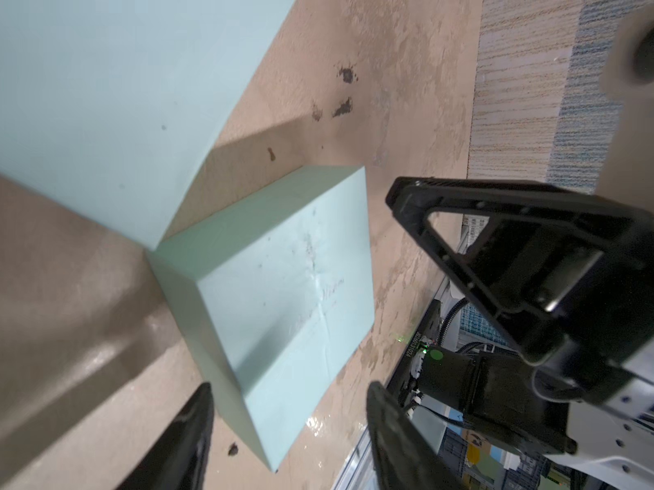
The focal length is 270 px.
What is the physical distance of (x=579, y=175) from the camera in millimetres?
461

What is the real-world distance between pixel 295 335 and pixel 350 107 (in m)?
0.13

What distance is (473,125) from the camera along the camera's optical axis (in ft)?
1.63

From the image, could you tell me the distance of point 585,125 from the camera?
0.43 m

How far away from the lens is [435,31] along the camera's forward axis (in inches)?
10.21

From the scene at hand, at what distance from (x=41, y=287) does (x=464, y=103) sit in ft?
1.46

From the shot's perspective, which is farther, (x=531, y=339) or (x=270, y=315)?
(x=531, y=339)

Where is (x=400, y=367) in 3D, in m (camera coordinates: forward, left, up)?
(0.355, -0.086, -0.140)

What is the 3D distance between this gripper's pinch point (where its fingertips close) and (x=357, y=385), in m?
0.18

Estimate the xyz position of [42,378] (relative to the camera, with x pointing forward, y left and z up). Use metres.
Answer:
(0.066, 0.078, -0.035)

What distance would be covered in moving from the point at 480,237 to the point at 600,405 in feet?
0.24

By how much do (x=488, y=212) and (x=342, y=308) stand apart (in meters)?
0.07

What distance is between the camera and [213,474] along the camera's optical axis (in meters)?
0.07

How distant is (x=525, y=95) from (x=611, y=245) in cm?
43.3

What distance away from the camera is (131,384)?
0.08m

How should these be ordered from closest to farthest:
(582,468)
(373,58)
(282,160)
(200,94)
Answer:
(200,94) < (282,160) < (373,58) < (582,468)

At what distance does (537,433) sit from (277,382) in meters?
0.33

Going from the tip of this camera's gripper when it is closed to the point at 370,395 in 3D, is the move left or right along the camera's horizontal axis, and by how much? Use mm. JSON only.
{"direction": "right", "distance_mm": 26}

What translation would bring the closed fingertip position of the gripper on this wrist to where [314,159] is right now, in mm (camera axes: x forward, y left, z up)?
(52, -4, 91)

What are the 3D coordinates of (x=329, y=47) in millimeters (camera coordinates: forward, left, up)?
(142, 0, 97)

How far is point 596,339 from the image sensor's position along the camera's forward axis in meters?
0.12

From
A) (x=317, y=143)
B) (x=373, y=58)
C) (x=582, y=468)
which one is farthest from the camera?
(x=582, y=468)

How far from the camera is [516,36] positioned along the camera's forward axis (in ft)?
1.38

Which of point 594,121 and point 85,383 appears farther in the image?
point 594,121

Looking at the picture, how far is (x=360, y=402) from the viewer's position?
27.0 centimetres

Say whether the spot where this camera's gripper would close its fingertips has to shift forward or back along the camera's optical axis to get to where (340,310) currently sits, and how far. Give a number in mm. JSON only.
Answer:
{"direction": "forward", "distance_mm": 25}

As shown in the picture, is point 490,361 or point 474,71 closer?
point 490,361
